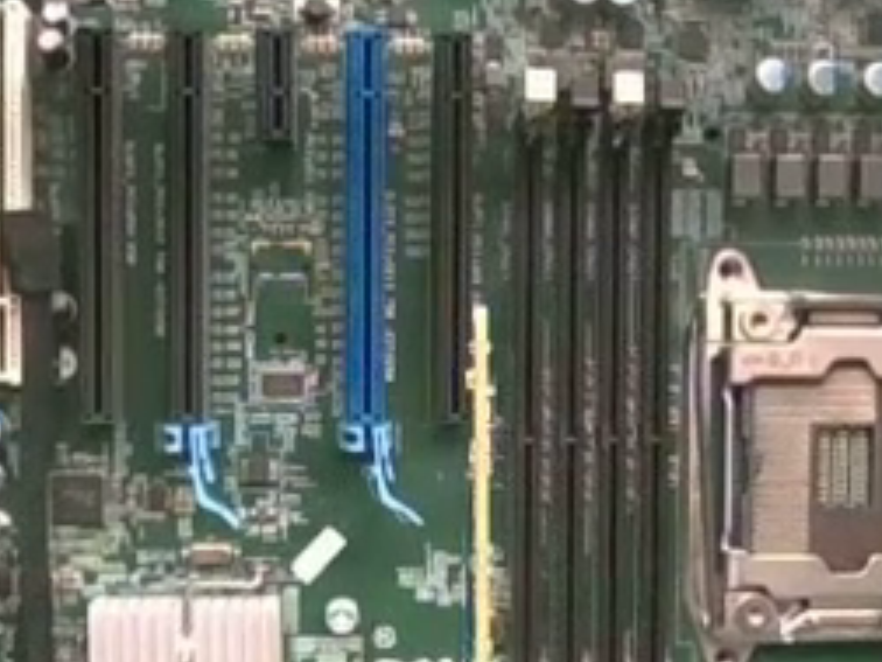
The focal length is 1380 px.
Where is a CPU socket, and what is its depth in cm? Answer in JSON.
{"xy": [838, 408], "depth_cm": 33.5}
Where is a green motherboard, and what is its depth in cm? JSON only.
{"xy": [817, 68], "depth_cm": 32.7}
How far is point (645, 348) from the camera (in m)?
0.33
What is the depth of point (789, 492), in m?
0.34
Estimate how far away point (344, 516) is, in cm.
33.1
